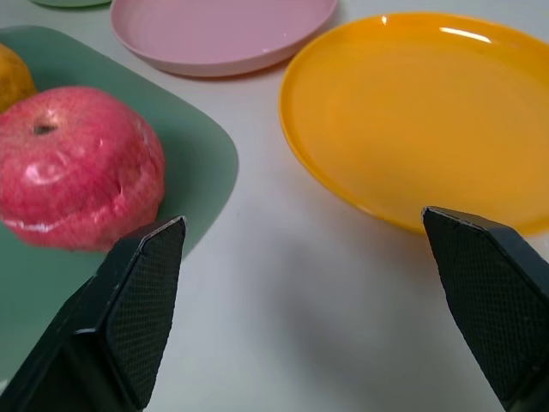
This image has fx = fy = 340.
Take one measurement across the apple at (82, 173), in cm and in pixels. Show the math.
Real span ≈ 7.5 cm
Edges: (82, 87), (82, 250)
Span in the image = 250 − 87 = 163 px
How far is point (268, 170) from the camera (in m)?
0.22
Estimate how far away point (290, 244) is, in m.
0.19
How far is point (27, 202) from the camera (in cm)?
13.1
